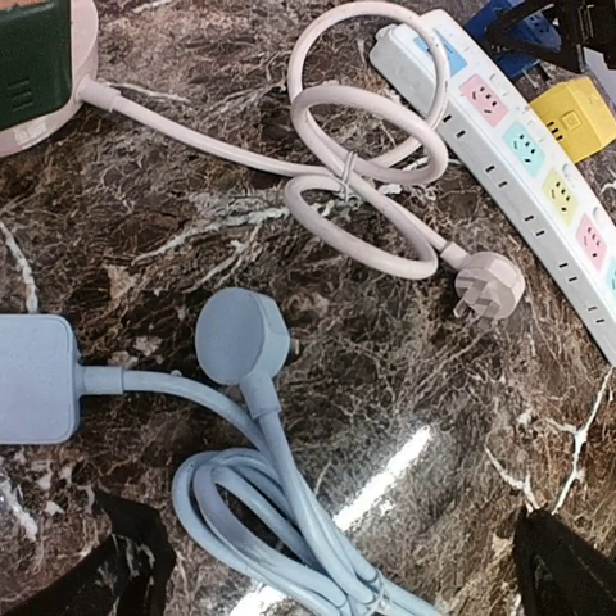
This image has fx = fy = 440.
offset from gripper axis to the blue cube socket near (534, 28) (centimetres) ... right: 14.4 and up: 17.5
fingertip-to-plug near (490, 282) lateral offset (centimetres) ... right: 7.3
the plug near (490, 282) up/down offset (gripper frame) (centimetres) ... up: 1.1
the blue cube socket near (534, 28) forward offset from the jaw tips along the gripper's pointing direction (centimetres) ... 27.1
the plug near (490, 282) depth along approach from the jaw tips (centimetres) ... 14.2
